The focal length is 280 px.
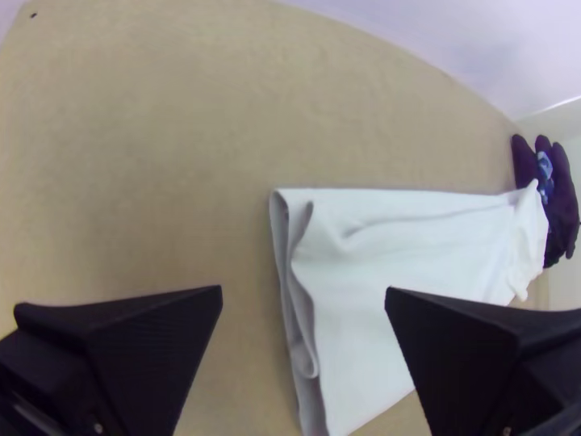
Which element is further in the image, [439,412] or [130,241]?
[130,241]

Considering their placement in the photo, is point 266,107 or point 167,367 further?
point 266,107

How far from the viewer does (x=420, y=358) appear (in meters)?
0.07

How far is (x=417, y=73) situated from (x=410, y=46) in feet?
0.68

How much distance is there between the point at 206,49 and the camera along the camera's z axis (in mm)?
181

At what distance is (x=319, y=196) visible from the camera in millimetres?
203

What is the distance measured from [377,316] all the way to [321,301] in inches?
2.32

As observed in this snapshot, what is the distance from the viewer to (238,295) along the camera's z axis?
6.51 inches

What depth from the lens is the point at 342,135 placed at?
0.754 ft

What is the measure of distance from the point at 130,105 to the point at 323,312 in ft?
0.64

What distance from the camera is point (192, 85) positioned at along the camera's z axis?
172mm

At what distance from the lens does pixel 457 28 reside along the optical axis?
38.3 cm

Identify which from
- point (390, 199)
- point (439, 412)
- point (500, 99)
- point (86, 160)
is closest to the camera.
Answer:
point (439, 412)

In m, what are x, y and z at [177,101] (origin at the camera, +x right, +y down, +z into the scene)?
(-0.077, -0.079, 0.165)

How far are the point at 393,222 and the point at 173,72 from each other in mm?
216

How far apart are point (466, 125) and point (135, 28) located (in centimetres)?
46.9

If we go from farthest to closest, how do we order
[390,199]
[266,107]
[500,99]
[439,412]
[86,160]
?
[500,99] > [390,199] > [266,107] > [86,160] > [439,412]

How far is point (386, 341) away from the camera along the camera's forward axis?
8.45 inches

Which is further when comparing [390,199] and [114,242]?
[390,199]

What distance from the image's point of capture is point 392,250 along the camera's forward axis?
23.1 cm

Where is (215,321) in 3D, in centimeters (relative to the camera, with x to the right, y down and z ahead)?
(-2.9, 4.0, 9.9)

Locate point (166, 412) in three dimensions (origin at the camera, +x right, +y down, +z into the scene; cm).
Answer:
(-3.7, 5.6, 6.0)

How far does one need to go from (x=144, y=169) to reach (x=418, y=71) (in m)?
0.37
